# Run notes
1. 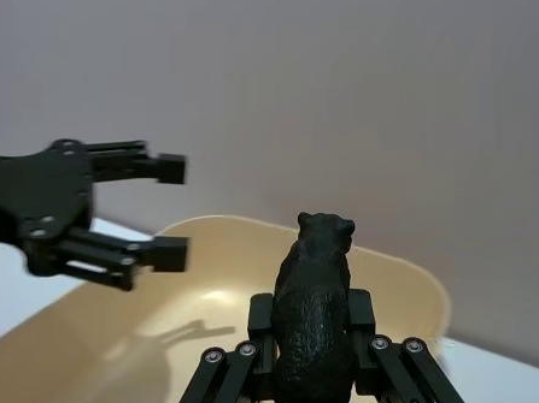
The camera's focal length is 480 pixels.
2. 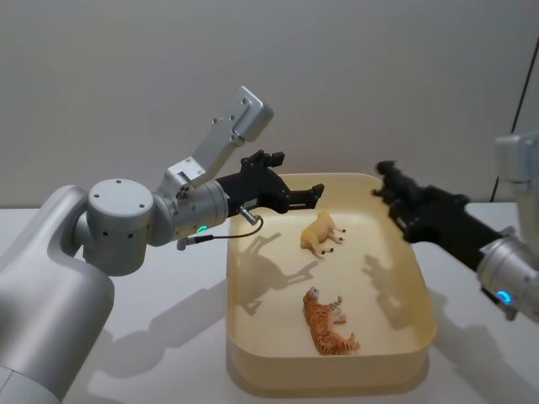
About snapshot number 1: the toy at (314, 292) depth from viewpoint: 159 millimeters
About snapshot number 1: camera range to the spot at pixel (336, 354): 146 millimeters
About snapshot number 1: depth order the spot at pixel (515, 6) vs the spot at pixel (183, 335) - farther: The spot at pixel (183, 335)
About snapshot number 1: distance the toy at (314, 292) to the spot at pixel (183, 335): 279 millimeters
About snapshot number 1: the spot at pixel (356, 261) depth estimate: 374 millimeters
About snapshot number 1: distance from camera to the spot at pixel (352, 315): 159 millimeters
